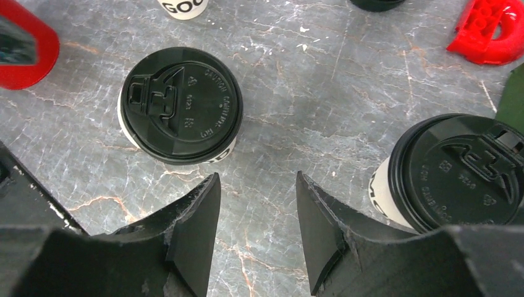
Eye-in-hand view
Question: Which has more distance from the camera: the cup at pixel (448, 180) or the lid at pixel (180, 95)? Reply in plain English.
Answer: Measured from the camera, the farther of the lid at pixel (180, 95) and the cup at pixel (448, 180) is the lid.

Question: How wide is the lid at pixel (180, 95) where the fingers would close on it? Measure in mm. Reply in plain English.
Answer: To fit around the lid at pixel (180, 95), the fingers should spread 85mm.

